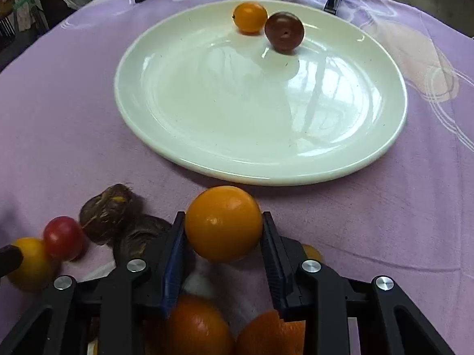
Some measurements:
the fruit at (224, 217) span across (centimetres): 3.4
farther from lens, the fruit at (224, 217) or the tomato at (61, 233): tomato
